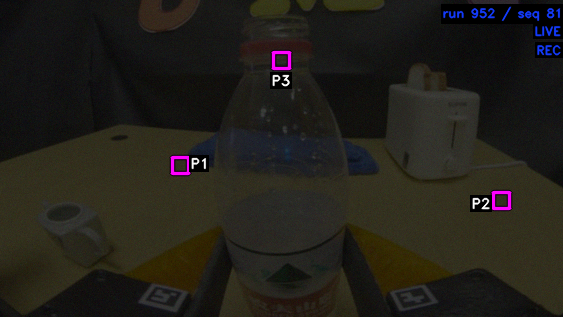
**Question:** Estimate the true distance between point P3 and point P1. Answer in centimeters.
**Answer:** 47.3 centimetres.

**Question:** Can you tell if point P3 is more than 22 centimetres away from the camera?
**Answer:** No.

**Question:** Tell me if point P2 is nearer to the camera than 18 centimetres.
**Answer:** No.

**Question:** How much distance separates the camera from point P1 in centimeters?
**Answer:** 51.6 centimetres.

